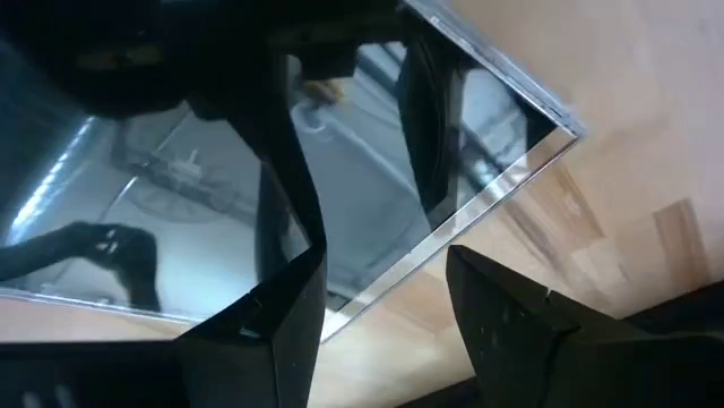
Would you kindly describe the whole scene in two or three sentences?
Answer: A flat object with a dark, shiny surface and clear edges lies on a light wooden surface. The black jaws of a gripper reach in from the bottom of the view. The shiny surface reflects the gripper and parts of the room, including a bright light on the left.
Out of the spot at (261,119) and the spot at (278,330), which one is the farther away? Tell me briefly.
Answer: The spot at (261,119), by depth.
What's the distance to the spot at (554,213) from the camera position? Tell me briefly.
Answer: Roughly 14.1 cm.
Find the depth of the spot at (472,263). Tell me briefly.
Answer: The camera is 9.5 cm from the spot at (472,263).
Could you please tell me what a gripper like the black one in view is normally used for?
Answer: Grasping and moving objects
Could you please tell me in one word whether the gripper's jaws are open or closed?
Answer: Open
how much deeper in the frame is the case at (373,147) than the spot at (138,79)
Tell me briefly.
Answer: By about 2.4 cm.
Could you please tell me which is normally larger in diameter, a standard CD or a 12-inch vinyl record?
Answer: A 12-inch vinyl record
